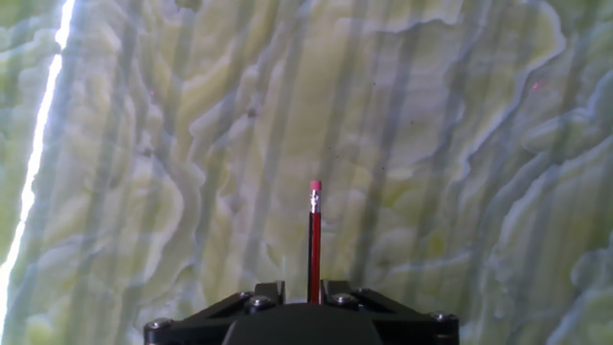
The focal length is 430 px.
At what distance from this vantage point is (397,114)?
1.021 ft

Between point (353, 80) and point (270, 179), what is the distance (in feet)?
0.31

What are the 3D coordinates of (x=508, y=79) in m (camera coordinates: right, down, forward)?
(0.141, -0.063, 0.309)

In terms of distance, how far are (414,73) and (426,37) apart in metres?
0.03

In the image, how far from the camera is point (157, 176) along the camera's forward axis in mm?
317

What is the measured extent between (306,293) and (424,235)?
97mm

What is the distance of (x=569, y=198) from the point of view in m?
0.31

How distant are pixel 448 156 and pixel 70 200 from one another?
278 mm

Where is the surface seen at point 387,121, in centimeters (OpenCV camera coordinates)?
(5.6, -3.4, 31.2)

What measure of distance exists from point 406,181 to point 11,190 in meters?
0.29

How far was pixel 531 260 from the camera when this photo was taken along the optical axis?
31.3 centimetres

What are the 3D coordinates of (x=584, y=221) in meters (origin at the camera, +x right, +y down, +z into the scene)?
(0.197, 0.038, 0.311)

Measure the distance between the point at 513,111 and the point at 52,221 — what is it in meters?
0.34

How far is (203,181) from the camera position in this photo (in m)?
0.32

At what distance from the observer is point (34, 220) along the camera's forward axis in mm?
321

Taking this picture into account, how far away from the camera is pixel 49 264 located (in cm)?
32.1

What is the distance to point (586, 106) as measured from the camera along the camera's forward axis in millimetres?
308

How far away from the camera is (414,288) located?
1.034 feet
